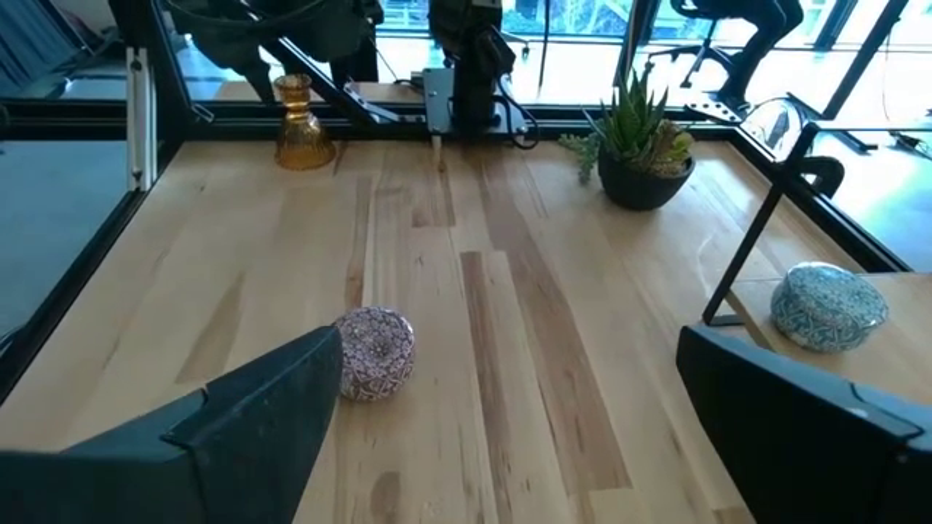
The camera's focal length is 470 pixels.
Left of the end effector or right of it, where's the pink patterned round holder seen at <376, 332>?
Left
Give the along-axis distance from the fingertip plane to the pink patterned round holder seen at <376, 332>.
19.2 cm
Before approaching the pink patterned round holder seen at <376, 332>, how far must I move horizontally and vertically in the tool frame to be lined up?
Left 7.9 cm, then down 10.3 cm
